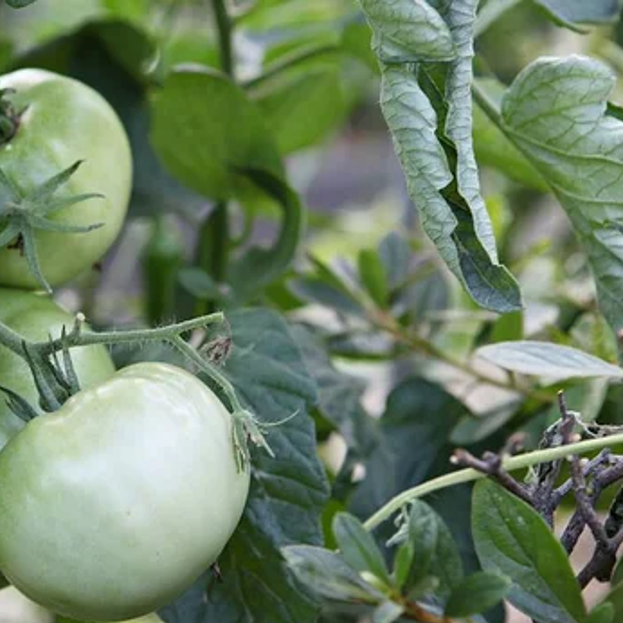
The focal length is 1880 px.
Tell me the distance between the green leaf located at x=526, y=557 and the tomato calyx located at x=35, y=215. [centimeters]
Roughly 16.4 cm.
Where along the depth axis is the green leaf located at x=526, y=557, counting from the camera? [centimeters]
Roughly 48.8 cm.
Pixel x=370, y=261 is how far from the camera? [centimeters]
Roughly 76.2 cm.
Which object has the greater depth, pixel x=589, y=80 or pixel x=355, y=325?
Pixel x=355, y=325.
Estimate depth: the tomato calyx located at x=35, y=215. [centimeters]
Roughly 52.9 cm.
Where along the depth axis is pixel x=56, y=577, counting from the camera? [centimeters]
Roughly 48.2 cm.
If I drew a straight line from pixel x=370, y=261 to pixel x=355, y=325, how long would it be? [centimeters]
Roughly 3.3 cm.
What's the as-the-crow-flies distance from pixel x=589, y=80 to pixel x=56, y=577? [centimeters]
Roughly 21.4 cm.
